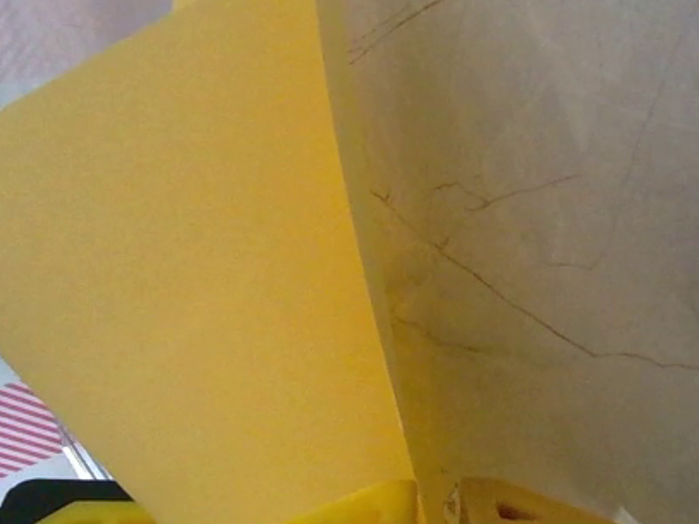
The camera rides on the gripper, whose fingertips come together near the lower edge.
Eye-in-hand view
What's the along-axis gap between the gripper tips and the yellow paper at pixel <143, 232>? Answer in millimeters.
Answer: 28 millimeters.
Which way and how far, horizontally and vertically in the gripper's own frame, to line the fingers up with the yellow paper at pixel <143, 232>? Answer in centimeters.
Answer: Left by 4.6 centimeters and up by 3.0 centimeters.
